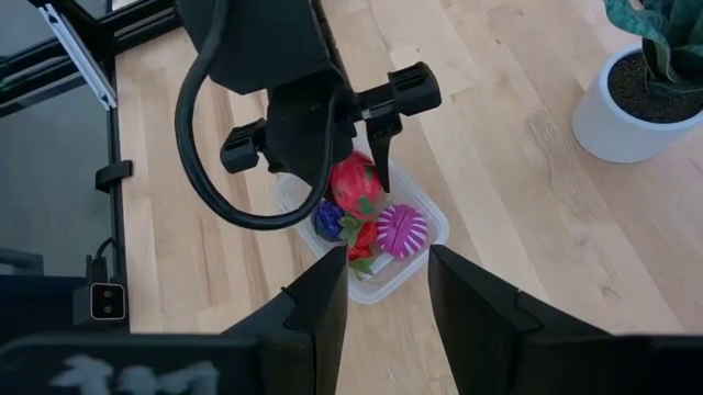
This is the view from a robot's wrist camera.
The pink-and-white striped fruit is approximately 2 inches in width.
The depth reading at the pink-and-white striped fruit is 14 inches.
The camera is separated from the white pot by 13 inches.
